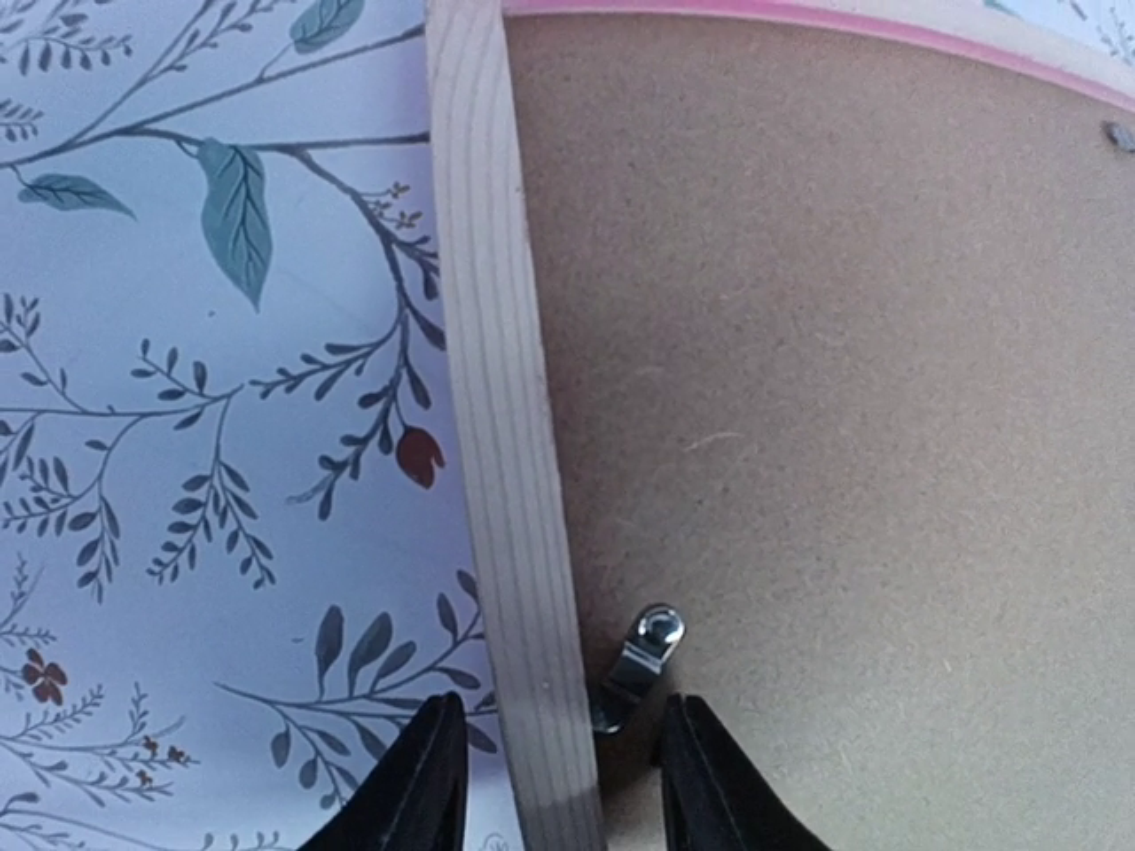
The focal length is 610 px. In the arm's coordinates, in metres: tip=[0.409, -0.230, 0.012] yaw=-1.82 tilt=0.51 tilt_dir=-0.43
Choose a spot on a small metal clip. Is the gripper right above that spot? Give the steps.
Small metal clip: pixel (657, 633)
Spot straight below the gripper: (559, 703)
Error right in the image ≈ 0.019 m
Error up in the image ≈ 0.012 m
Image right, in the arm's axes = (cos(yaw), sin(yaw)) = (cos(-1.82), sin(-1.82)) = (-0.247, -0.969)
Image up, in the arm's axes = (-sin(yaw), cos(yaw)) = (0.969, -0.247)
Move = error right × image right + error up × image up = 0.019 × (-0.247, -0.969) + 0.012 × (0.969, -0.247) = (0.007, -0.021) m
Goal = tip + move = (0.409, -0.230) + (0.007, -0.021) = (0.416, -0.251) m
Length of the move = √(0.007² + (-0.021)²) = 0.022 m
Lined up (within 0.02 m)? 0.022 ≥ 0.02, so no
